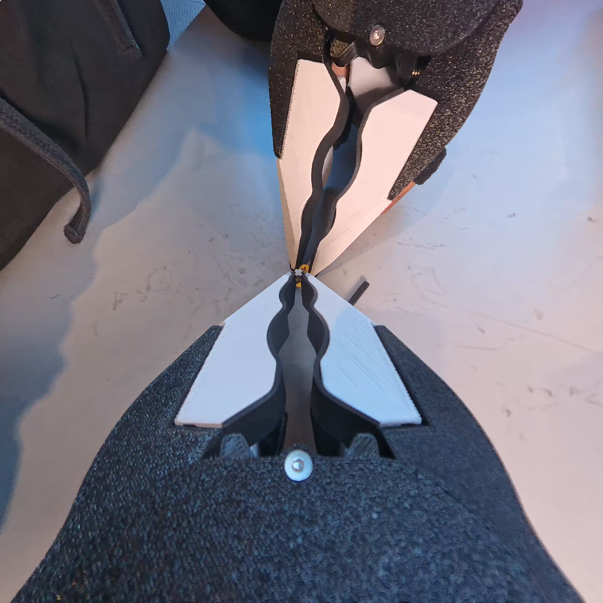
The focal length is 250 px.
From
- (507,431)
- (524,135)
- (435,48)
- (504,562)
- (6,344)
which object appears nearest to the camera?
(504,562)

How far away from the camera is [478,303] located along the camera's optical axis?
160 millimetres

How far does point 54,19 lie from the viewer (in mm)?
139

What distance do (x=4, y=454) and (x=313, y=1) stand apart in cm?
27.8

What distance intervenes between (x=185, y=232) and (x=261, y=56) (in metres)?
0.175

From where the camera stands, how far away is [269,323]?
0.096 meters

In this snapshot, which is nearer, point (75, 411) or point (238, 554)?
point (238, 554)

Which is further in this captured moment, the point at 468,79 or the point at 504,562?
the point at 468,79

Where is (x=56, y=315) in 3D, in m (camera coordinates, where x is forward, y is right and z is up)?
(0.168, -0.162, -0.009)

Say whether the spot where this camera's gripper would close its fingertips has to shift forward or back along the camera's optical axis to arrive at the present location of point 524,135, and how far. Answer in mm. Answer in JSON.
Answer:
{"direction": "forward", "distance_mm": 37}

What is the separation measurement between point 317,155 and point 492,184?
13.8 cm

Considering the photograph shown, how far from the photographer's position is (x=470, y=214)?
0.176 meters

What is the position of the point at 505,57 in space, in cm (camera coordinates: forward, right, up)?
(20.9, 16.9, 20.2)

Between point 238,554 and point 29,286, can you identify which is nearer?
point 238,554

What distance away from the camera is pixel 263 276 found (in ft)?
0.558

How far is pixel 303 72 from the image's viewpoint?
0.115 m

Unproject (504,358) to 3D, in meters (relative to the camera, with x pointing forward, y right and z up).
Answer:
(0.151, 0.121, -0.034)

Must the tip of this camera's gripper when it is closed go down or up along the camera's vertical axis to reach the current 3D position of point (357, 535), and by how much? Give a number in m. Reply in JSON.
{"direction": "down", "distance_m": 0.054}

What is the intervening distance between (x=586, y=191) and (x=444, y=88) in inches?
6.30

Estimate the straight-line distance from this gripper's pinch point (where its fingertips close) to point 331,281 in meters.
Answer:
0.025

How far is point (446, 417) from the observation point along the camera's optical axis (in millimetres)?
65

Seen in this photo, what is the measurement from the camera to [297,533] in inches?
1.68

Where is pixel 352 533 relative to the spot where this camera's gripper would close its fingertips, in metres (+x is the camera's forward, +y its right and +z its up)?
(-0.110, 0.009, -0.054)

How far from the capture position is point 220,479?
0.049 meters

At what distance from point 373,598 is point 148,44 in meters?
0.320

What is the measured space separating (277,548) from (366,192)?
13.3cm

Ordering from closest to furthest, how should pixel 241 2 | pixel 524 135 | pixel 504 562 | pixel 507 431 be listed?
pixel 504 562 < pixel 507 431 < pixel 524 135 < pixel 241 2
